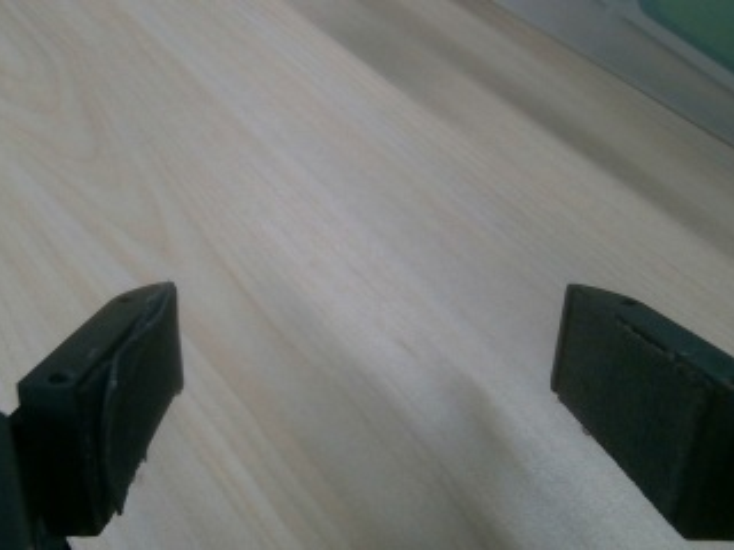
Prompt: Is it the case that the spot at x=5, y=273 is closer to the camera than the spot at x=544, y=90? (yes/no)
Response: Yes.

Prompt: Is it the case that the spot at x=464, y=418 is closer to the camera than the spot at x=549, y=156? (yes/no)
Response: Yes.

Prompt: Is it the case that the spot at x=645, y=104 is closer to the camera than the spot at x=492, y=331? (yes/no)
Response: No.

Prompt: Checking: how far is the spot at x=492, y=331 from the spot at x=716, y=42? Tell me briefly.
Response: Approximately 0.132 m.

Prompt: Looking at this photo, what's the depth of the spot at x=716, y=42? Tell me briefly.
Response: 0.181 m or so.

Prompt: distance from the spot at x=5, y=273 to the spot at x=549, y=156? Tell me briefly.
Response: 0.178 m or so.

